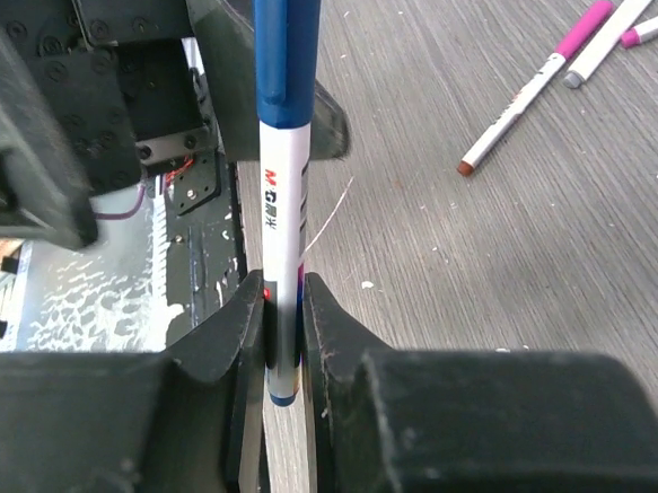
Prompt: Where is the pen seen at (602, 8) left-right relative to the gripper fingers, and how far? I need it in cm.
Response: From here, 20.6 centimetres to the right.

Prompt: In the direction the gripper is pointing, how far off is the pen seen at (602, 8)? I need it in cm.
Response: 21.2 centimetres more.

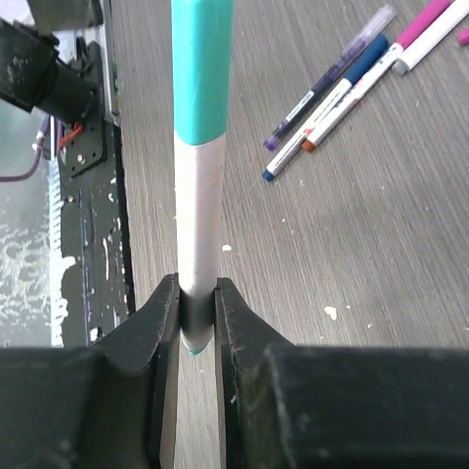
Prompt: Where is the small teal plastic cap seen at (201, 21) left-right relative to the gripper fingers, and how far? I need it in cm.
Response: From here, 0.2 centimetres to the right.

Prompt: In the direction the gripper is pointing, how far off is the small teal pen cap seen at (372, 53)? I need it in cm.
Response: 21.5 centimetres more.

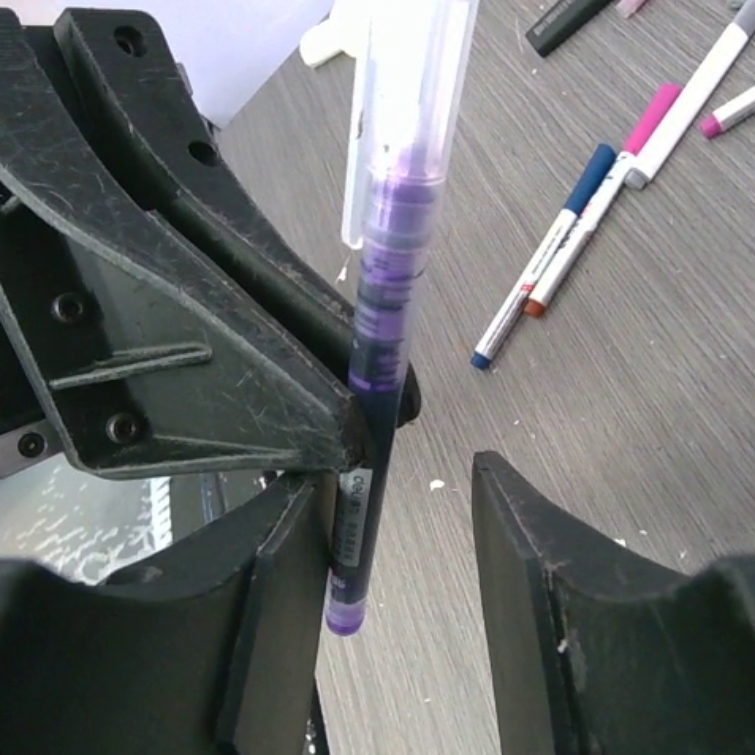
Prompt: Where is the purple pen left-right relative to the gripper fingers, and how far? I need it in cm.
Response: From here, 0.3 centimetres to the right.

